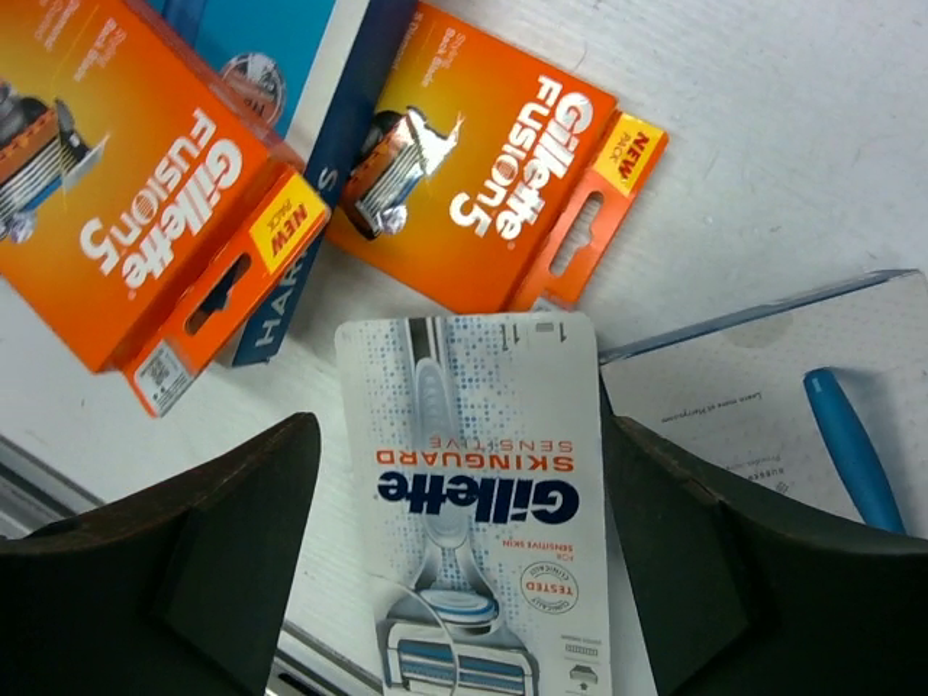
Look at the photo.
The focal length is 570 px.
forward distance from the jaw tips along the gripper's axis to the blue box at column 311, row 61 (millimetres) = 113
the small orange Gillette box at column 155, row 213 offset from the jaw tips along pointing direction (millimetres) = 68
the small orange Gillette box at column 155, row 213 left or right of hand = left
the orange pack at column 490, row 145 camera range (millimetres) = 218
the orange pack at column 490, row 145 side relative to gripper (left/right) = right
